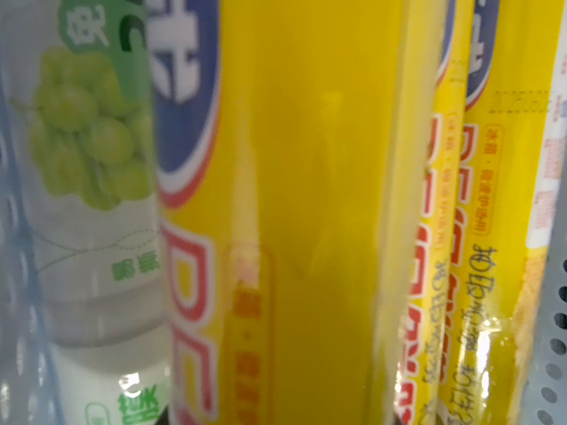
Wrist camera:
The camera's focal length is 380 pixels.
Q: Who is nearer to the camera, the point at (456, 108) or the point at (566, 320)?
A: point at (456, 108)
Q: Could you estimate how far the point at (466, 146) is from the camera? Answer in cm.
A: 12.2
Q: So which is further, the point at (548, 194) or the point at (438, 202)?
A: point at (548, 194)
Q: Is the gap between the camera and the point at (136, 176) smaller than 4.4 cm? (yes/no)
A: No.
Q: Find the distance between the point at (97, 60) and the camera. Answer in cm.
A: 8.3
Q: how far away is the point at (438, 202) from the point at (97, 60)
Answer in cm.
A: 8.9
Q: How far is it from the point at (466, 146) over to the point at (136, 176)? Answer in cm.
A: 10.0
